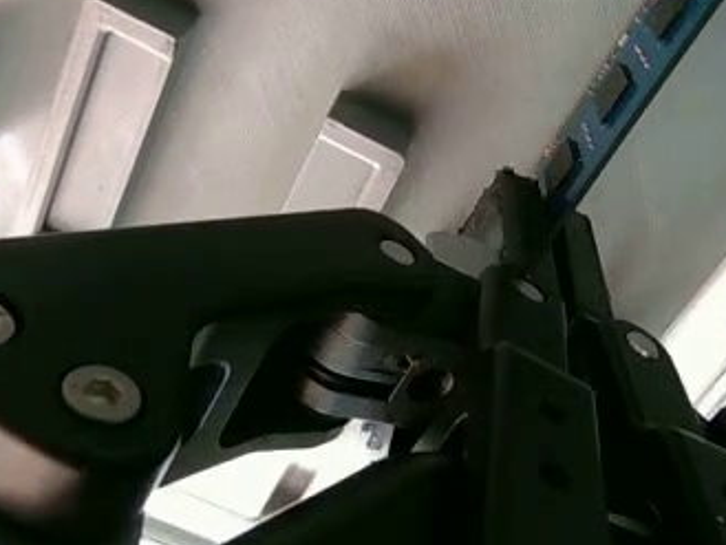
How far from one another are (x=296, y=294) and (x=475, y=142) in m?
0.087

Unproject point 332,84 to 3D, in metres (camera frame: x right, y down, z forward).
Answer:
(-0.006, -0.037, 0.177)

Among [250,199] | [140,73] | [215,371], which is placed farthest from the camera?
[250,199]

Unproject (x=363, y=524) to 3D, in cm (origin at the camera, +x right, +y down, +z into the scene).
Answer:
(0.0, 2.3, 7.9)

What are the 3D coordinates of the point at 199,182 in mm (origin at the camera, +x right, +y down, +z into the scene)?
(-34, -19, 192)

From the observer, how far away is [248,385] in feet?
0.360

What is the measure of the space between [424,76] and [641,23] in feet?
0.151

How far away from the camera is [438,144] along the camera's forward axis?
7.11 inches

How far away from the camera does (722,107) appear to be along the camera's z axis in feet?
0.555

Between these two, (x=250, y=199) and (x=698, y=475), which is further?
(x=250, y=199)

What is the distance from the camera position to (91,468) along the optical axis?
7.3 centimetres

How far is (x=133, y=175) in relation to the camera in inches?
7.40

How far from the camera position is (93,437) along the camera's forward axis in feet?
0.246

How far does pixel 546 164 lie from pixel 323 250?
0.195ft

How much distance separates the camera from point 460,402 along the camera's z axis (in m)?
0.099

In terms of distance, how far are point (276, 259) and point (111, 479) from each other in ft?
0.127

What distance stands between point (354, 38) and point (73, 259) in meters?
0.094

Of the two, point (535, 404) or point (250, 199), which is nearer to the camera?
point (535, 404)

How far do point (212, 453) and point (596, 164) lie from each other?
0.081 metres

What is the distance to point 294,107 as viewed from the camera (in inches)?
7.11

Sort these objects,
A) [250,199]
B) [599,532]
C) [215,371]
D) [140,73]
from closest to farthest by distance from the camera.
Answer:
[599,532]
[215,371]
[140,73]
[250,199]

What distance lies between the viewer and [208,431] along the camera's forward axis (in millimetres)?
103

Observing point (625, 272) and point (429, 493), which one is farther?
point (625, 272)
